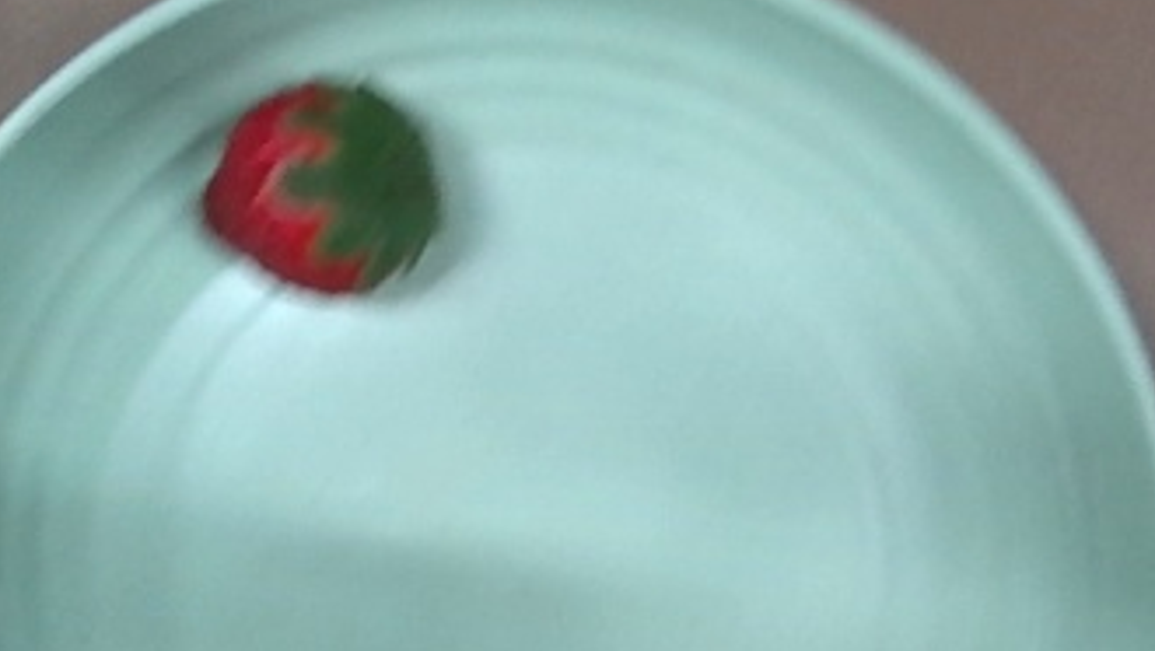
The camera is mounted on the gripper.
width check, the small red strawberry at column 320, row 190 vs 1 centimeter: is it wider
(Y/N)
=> Y
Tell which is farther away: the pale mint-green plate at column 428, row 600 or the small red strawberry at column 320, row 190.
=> The farther one is the pale mint-green plate.
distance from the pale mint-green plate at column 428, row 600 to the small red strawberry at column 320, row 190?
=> It comes to 70 millimeters.
